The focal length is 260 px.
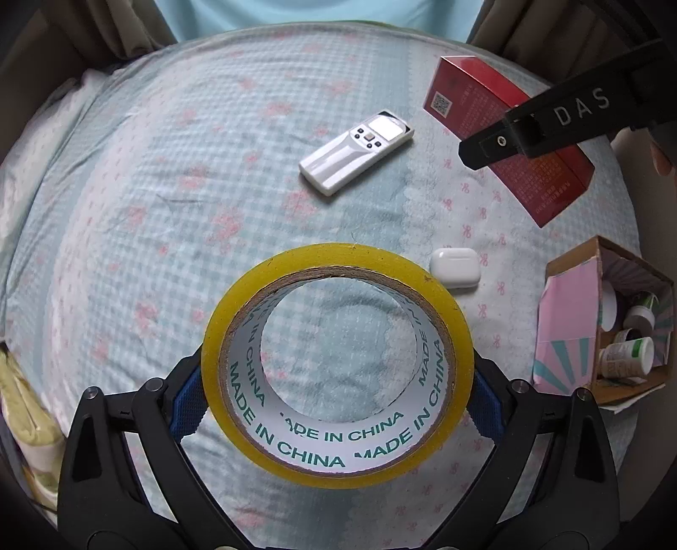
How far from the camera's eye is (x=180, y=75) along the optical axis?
39.5 centimetres

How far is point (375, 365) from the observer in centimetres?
23.8

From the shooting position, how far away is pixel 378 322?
0.251m

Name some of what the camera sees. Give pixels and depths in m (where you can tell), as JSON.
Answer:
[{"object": "open cardboard box", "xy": [567, 271]}, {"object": "yellow tape roll", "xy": [453, 322], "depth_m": 0.076}, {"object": "white earbud case", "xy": [456, 268], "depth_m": 0.253}, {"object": "white remote", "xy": [356, 152], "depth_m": 0.291}]

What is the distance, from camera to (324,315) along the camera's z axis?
254mm

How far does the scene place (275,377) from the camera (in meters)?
0.233

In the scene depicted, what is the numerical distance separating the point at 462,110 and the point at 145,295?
362mm

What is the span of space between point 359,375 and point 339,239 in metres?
0.141

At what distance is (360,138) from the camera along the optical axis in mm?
298

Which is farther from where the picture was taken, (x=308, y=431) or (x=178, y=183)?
(x=178, y=183)

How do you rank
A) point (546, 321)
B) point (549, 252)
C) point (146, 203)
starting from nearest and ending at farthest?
point (546, 321) → point (549, 252) → point (146, 203)

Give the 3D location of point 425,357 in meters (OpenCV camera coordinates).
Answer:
(0.038, 0.043, 0.104)

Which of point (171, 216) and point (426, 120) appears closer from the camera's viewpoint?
point (171, 216)

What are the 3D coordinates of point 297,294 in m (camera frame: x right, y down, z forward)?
(-0.042, 0.035, 0.259)

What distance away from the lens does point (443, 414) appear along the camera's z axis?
7.5 centimetres

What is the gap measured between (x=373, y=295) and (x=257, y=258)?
12.8cm

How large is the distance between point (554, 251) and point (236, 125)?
48.7cm

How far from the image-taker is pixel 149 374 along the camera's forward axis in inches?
8.81
